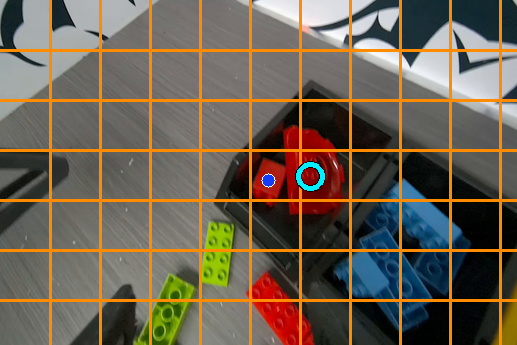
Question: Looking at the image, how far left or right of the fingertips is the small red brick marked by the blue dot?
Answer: 53 mm to the right

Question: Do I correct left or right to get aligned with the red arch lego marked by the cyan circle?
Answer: Right

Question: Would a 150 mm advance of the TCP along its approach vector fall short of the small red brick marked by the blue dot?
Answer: Yes

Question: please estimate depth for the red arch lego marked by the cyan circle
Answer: 299 mm

